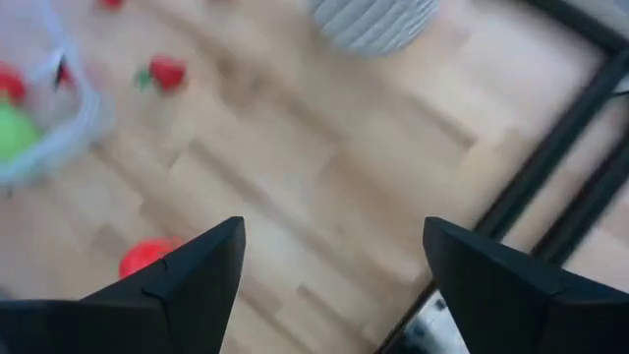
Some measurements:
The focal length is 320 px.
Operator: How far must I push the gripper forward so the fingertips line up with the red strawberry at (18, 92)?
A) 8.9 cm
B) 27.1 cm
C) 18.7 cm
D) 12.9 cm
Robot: B) 27.1 cm
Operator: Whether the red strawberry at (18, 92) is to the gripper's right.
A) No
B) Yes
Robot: A) No
